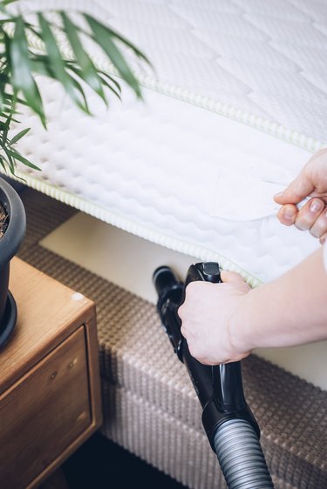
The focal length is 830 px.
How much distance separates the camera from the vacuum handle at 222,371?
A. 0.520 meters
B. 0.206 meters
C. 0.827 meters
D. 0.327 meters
C.

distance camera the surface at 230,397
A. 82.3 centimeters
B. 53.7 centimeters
A.

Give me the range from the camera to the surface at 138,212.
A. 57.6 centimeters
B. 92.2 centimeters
B.

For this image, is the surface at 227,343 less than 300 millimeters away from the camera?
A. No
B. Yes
A.

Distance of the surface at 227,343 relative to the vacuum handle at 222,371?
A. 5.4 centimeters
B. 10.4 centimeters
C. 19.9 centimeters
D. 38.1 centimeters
A.

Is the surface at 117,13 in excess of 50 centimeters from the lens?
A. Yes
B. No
A.

